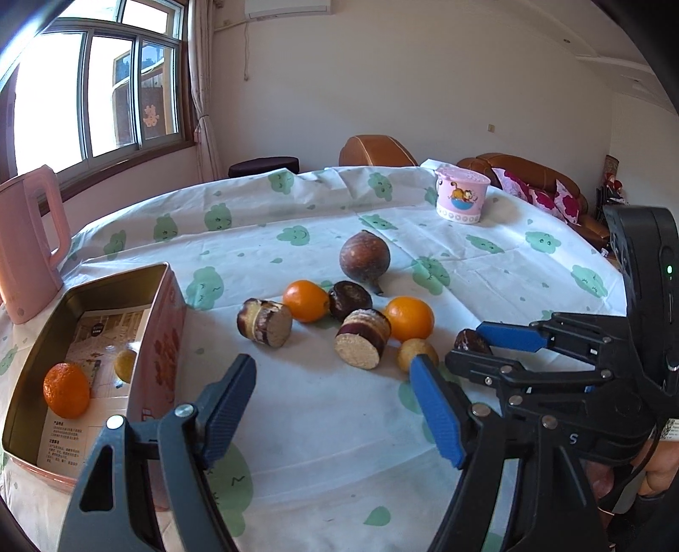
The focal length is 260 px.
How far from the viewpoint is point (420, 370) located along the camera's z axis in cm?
10.0

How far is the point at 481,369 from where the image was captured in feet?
0.43

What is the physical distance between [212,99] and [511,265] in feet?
8.86

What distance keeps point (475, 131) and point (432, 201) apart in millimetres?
2505

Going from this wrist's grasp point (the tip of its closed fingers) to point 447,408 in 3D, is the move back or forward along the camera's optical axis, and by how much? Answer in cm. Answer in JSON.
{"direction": "back", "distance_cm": 5.8}

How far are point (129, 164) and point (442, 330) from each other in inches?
68.86

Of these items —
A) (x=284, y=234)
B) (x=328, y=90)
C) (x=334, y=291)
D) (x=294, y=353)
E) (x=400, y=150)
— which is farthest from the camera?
(x=328, y=90)

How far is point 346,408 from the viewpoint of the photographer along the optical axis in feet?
0.49

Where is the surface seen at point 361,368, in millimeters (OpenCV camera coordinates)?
(20, 54, 174)

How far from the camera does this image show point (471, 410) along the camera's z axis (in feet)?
0.23

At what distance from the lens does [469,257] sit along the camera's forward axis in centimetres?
30.4

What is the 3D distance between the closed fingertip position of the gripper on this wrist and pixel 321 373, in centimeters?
4.6

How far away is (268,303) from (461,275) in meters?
0.21

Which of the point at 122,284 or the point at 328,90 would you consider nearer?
the point at 122,284

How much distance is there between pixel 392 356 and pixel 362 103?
249.8cm

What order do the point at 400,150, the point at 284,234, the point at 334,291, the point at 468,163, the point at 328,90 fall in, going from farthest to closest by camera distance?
the point at 468,163, the point at 328,90, the point at 400,150, the point at 284,234, the point at 334,291

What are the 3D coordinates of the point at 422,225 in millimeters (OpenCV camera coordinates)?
(141, -103, 381)

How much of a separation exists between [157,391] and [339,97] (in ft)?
8.36

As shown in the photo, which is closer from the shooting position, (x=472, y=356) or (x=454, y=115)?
(x=472, y=356)

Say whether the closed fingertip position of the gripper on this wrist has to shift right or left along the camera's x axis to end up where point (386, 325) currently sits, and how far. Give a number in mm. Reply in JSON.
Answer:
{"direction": "right", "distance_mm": 38}

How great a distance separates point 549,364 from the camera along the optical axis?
0.519ft

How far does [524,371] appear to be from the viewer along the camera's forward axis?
0.342 ft

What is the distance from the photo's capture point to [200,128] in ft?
5.55

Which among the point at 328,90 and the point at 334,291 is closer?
the point at 334,291

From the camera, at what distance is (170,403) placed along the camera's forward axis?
0.14 metres

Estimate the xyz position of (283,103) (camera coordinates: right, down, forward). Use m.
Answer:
(-0.446, -1.713, 1.904)

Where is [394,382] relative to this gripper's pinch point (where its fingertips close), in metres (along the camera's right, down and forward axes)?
(0.042, 0.027, 0.033)
